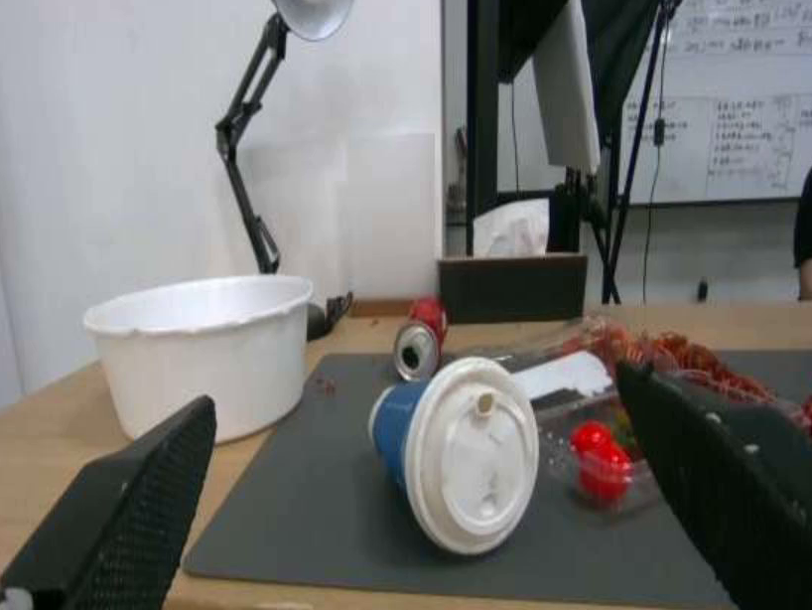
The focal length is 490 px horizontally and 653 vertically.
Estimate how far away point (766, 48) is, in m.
2.26
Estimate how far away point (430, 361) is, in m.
0.55
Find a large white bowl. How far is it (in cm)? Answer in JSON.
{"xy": [224, 339], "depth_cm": 41.2}
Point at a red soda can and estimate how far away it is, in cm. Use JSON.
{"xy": [417, 354], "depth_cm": 55.0}
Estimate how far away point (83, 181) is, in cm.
93.4
